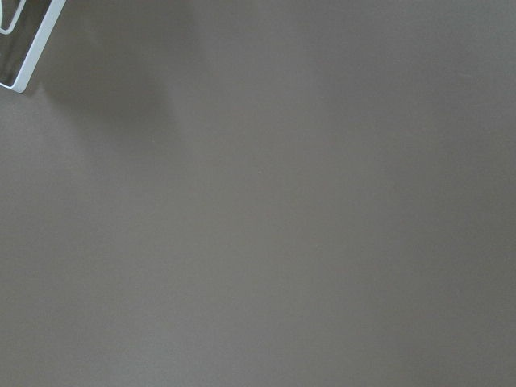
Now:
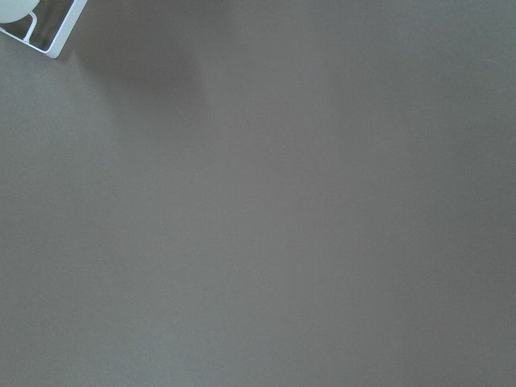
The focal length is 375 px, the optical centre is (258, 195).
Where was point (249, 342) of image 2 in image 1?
[231, 371]
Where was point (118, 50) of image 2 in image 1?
[85, 82]
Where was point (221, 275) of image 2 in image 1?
[200, 305]
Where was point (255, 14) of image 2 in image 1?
[223, 39]
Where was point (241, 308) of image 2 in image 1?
[222, 338]
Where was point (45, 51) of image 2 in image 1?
[10, 86]
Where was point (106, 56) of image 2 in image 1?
[73, 88]
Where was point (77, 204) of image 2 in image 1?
[51, 240]
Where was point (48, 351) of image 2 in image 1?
out of view
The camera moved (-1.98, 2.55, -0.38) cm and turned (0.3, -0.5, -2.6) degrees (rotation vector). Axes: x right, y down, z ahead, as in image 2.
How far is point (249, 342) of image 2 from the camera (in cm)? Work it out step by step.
Match in image 1: (231, 371)
Lens distortion: small
Corrected for the turn = (231, 371) rotated by (-0.3, 0.5, 2.6) degrees = (226, 372)
Parallax in y = 372 - 342 = 30 px
Pixels from centre = 372 - 195 = 177 px
Depth = (focal length * move down - pixels from centre * move ahead) / parallax = (375 * 2.55 - 177 * (-0.38)) / 30 = (956.25 - (-67.26)) / 30 = 1023.51 / 30 = 34.1 cm
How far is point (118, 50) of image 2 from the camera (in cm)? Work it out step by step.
Match in image 1: (85, 82)
Lens distortion: small
Corrected for the turn = (85, 82) rotated by (-0.3, 0.5, 2.6) degrees = (94, 77)
Parallax in y = 77 - 50 = 27 px
Pixels from centre = 77 - 195 = -118 px
Depth = (focal length * move down - pixels from centre * move ahead) / parallax = (375 * 2.55 - (-118) * (-0.38)) / 27 = (956.25 - 44.84) / 27 = 911.41 / 27 = 33.8 cm
